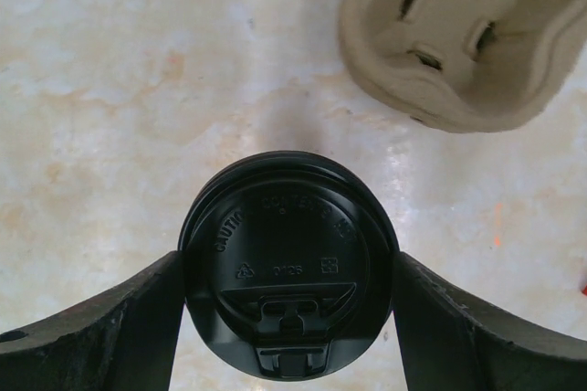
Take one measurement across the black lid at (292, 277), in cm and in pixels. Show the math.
Physical size ≈ 8.7 cm
Endpoints: (276, 152), (305, 378)
Size in pixels = √((305 − 276)² + (378 − 152)²) = 228 px
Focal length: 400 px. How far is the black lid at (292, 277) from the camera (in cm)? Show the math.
Depth = focal length × physical size / size in pixels = 400 × 8.7 / 228 = 15.3 cm
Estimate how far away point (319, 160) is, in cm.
14.1
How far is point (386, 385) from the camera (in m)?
0.302
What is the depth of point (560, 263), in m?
0.278
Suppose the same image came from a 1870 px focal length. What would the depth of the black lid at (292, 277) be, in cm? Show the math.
Depth = focal length × physical size / size in pixels = 1870 × 8.7 / 228 = 71.4 cm
